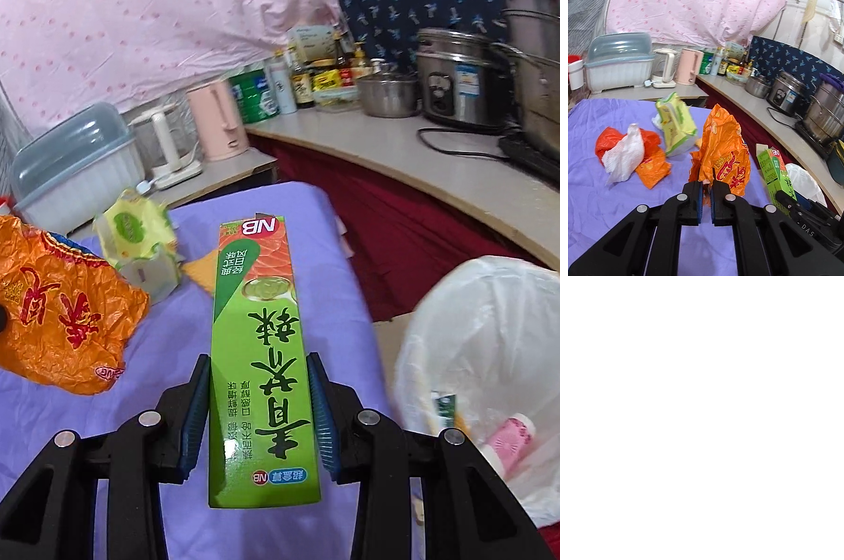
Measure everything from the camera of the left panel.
less depth (the point at x=302, y=287 vs the long green carton seen at x=262, y=342):
the long green carton seen at x=262, y=342
the point at x=86, y=405 z distance from camera:
23.8 cm
larger camera distance the point at x=311, y=193 or the point at x=304, y=383:
the point at x=311, y=193
the point at x=280, y=284 depth estimate:
13.6 cm
